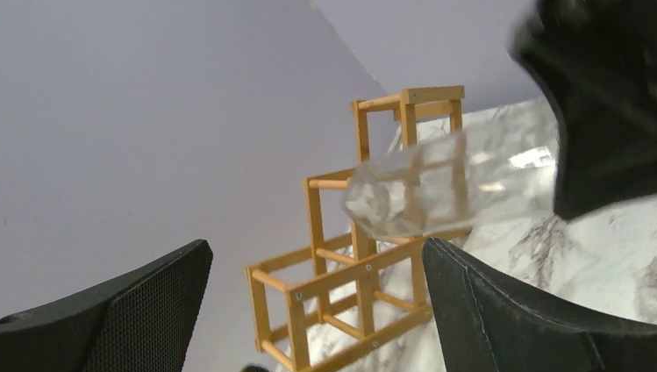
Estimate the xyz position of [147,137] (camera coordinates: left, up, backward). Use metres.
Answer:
(0.282, 0.076, -0.599)

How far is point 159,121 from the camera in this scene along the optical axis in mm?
609

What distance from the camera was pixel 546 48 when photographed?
0.463 ft

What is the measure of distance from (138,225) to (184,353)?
1.706 feet

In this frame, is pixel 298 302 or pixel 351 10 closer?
pixel 298 302

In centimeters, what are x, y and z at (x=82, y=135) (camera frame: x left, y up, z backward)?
(35.2, 7.2, -54.8)

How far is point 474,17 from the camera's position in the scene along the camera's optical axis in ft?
2.157

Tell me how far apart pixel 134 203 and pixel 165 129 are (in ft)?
0.413

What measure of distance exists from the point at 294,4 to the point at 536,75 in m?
0.710

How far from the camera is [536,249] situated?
505 millimetres

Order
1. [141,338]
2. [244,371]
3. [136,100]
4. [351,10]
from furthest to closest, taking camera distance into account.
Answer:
1. [351,10]
2. [136,100]
3. [244,371]
4. [141,338]

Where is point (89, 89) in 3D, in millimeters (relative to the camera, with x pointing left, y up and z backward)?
(347, 140, -557)

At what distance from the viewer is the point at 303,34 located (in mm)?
779

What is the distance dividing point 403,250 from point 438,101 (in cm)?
22.2

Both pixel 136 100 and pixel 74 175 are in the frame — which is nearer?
pixel 74 175

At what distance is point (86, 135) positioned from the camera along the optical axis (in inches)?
21.72

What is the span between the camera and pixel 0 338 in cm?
5.6

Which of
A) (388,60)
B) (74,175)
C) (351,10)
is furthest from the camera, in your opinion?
(388,60)

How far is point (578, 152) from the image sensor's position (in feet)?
0.579

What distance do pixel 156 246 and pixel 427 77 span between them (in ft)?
2.060

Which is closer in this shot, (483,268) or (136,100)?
(483,268)

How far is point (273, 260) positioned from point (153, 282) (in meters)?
0.442

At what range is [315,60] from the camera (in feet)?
2.609
